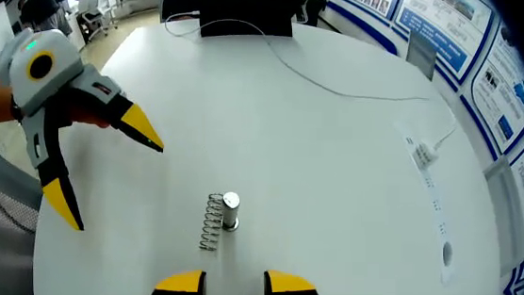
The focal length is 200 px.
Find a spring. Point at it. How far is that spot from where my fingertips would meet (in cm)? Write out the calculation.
Where the fingertips would meet: pixel (241, 268), depth ≈ 12.5 cm
Spring: pixel (214, 214), depth ≈ 18.2 cm
Forward = object depth - fingertip depth = 18.2 - 12.5 = 5.7 cm
Right of the fingertips ≈ -2.4 cm
Down from the fingertips ≈ -2.8 cm
Distance = √(forward² + right² + down²) = √(5.7² + (-2.4)² + (-2.8)²) = 6.8 cm
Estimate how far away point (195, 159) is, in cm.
21.0
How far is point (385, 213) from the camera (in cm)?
18.9
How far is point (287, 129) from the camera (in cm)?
23.6
